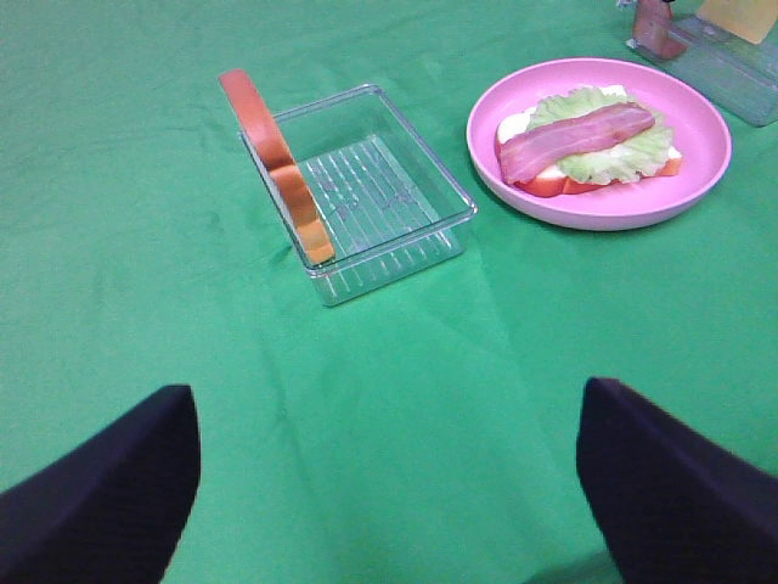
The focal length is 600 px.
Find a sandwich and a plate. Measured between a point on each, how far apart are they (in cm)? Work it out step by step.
Sandwich: at (590, 139), depth ~ 48.3 cm
Plate: at (614, 207), depth ~ 48.3 cm
Offset across the image ~ 5.8 cm
Depth offset = 48.3 - 48.3 = 0.0 cm
Straight-line distance = sqrt(offset across the image**2 + depth offset**2) = sqrt(5.8**2 + 0.0**2) = 5.8 cm
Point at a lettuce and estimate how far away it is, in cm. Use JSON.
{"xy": [638, 157], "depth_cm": 48.8}
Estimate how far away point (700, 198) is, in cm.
45.2
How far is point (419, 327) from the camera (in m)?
0.428
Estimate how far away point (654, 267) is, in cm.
44.6
